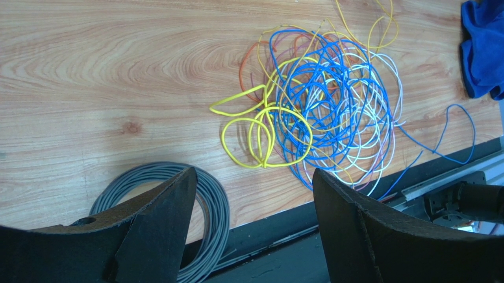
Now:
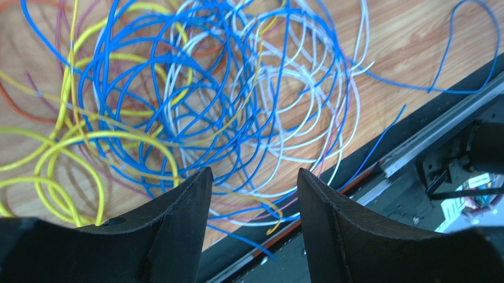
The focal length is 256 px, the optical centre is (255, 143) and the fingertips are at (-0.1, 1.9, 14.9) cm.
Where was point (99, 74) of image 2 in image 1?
[283, 84]
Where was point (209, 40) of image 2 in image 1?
[333, 82]
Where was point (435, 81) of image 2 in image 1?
[437, 147]
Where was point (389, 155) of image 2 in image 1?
[406, 189]
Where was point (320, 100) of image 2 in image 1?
[377, 133]
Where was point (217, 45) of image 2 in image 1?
[336, 86]
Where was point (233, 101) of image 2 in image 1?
[336, 118]
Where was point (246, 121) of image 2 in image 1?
[341, 131]
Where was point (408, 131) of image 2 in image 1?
[418, 178]
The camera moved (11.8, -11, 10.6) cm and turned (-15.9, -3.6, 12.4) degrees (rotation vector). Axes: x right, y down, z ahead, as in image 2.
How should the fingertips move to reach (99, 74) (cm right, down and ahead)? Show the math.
Same point in image 1: (283, 84)
Lens distortion: small
Corrected for the turn = (283, 84) rotated by (15.9, 3.6, -12.4) degrees = (280, -6)
Shift in x = 280 - 99 = 181 px
Pixels from centre = 280 - 255 = 25 px
Depth = (focal length * move right - pixels from centre * move ahead) / shift = (256 * 11.8 - 25 * 10.6) / 181 = (3020.8 - 265) / 181 = 2755.8 / 181 = 15.2 cm
Right of the camera = (x - centre x) * depth / focal length = (99 - 255) * 15.2 / 256 = -9.3 cm
Down from the camera = (y - centre y) * depth / focal length = (74 - 143) * 15.2 / 256 = -4.1 cm
Offset = (right, down, depth) - fingertips = (-9.3, -4.1, 15.2) - (-0.1, 1.9, 14.9) = (-9.2, -6.0, 0.3) cm
Between the fingers? no
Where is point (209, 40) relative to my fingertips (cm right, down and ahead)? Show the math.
Same point in image 1: (333, 82)
Lens distortion: small
Corrected for the turn = (333, 82) rotated by (15.9, 3.6, -12.4) degrees = (336, -23)
Shift in x = 336 - 209 = 127 px
Pixels from centre = 336 - 255 = 81 px
Depth = (focal length * move right - pixels from centre * move ahead) / shift = (256 * 11.8 - 81 * 10.6) / 127 = (3020.8 - 858.6) / 127 = 2162.2 / 127 = 17.0 cm
Right of the camera = (x - centre x) * depth / focal length = (209 - 255) * 17.0 / 256 = -3.1 cm
Down from the camera = (y - centre y) * depth / focal length = (40 - 143) * 17.0 / 256 = -6.8 cm
Offset = (right, down, depth) - fingertips = (-3.1, -6.8, 17.0) - (-0.1, 1.9, 14.9) = (-3.0, -8.7, 2.1) cm
Between the fingers? no
